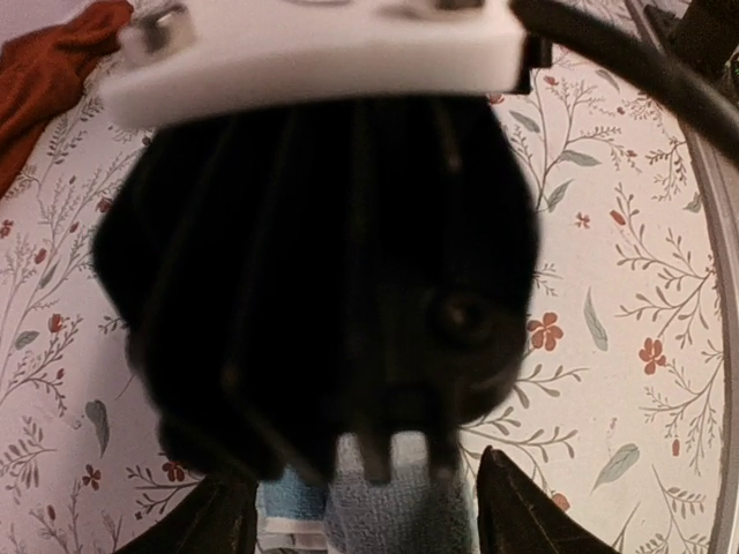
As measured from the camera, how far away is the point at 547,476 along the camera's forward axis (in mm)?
139

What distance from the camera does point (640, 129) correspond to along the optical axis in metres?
0.222

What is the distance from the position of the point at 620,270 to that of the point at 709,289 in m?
0.070

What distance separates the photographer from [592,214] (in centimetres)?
19.2

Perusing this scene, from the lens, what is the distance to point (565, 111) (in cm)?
22.6

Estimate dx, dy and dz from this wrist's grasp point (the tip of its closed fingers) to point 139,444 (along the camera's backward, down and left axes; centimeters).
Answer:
(-5.3, 2.7, 10.4)

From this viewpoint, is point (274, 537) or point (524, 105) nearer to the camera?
point (274, 537)

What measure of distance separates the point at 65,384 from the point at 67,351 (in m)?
0.018

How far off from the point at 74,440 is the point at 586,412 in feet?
0.800

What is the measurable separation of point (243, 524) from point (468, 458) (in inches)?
3.84

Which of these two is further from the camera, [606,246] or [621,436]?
[606,246]

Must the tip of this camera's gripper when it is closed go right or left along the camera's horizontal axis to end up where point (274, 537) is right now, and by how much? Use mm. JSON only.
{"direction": "left", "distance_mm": 37}

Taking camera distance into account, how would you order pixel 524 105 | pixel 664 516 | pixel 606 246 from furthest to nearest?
pixel 524 105, pixel 606 246, pixel 664 516

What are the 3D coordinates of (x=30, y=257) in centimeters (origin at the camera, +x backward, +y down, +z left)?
(-19.0, -0.9, 21.6)

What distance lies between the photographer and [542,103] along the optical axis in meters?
0.229

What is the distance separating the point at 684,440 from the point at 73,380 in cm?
31.0

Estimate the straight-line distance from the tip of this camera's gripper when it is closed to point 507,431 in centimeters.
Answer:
8.2

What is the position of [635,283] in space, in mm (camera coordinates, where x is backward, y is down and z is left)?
(-174, 6, -142)

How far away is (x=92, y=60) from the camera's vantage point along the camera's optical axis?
267mm

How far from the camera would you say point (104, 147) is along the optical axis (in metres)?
0.224

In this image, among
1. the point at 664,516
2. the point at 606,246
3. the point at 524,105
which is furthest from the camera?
the point at 524,105

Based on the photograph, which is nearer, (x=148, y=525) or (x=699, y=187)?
(x=148, y=525)

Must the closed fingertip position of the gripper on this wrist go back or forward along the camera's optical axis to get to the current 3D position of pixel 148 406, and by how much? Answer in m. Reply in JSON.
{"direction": "forward", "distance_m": 0.062}

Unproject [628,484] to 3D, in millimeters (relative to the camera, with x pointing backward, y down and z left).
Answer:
(-133, 97, -119)

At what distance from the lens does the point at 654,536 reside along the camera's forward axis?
121 mm

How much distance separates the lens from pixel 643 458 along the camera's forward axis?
13.8 centimetres
